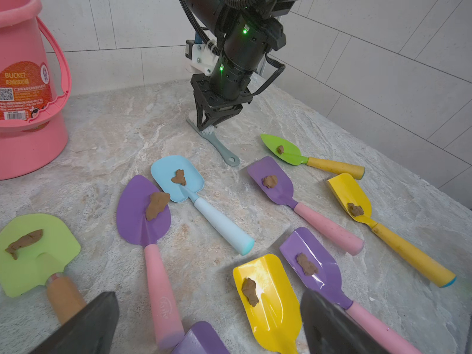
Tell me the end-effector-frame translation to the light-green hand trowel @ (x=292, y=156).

Shift 17.2 cm right, 4.9 cm down and 33.5 cm forward.

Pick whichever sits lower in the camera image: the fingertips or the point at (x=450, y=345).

In the camera image, the point at (x=450, y=345) appears lower than the fingertips.

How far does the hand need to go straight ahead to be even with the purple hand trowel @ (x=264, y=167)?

Approx. 27.3 cm.

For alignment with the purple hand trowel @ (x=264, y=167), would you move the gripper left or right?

For the purple hand trowel @ (x=264, y=167), it's right.

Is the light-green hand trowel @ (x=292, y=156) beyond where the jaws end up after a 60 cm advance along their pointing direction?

no

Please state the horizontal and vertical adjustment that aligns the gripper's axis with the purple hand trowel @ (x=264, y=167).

To center the purple hand trowel @ (x=264, y=167) on the tool axis, the gripper moves 9.8 cm right and 4.7 cm down.

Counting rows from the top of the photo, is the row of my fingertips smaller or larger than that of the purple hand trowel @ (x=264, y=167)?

The row number is larger for the fingertips.

